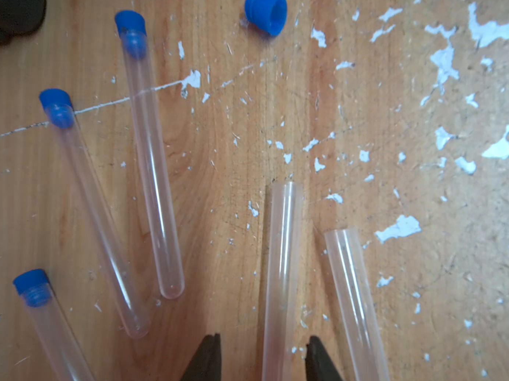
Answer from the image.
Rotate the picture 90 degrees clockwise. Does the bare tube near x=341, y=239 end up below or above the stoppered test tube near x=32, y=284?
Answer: below
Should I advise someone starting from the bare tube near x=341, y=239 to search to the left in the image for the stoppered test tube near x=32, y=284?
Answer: yes
